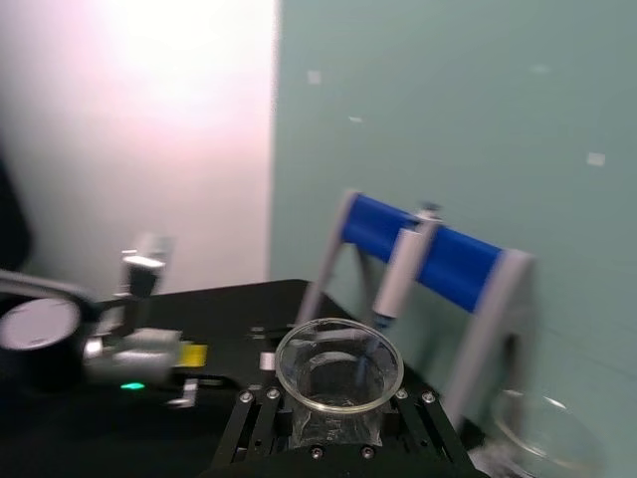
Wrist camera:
> Could you estimate how far the wall located at (139, 110) is from the camera in mm? Tell me briefly.
Roughly 927mm from the viewpoint.
> In this image, which is closer: the spot at (420, 375) or the spot at (470, 64)? Answer in a sentence.
The spot at (470, 64) is closer.
> Distance from camera to the spot at (90, 180): does it exceed 1800mm?
Nope
> Straight-line distance, the spot at (470, 64) to the wall located at (139, 110) in mm? Answer in a sentence.
They're about 757mm apart.
> Which has more distance from the camera: the spot at (422, 153) or the spot at (82, 55)? Answer in a sentence.
That's the spot at (82, 55).
